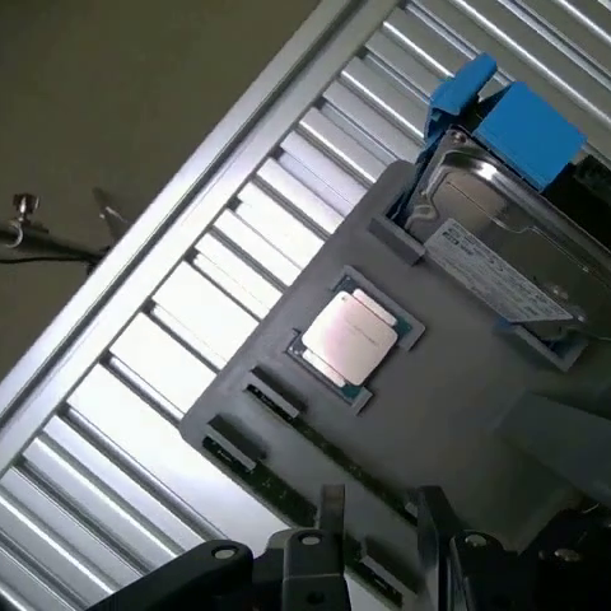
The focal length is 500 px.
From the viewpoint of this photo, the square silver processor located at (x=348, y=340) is 27.5 cm away.
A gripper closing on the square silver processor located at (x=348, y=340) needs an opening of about 4.3 cm.
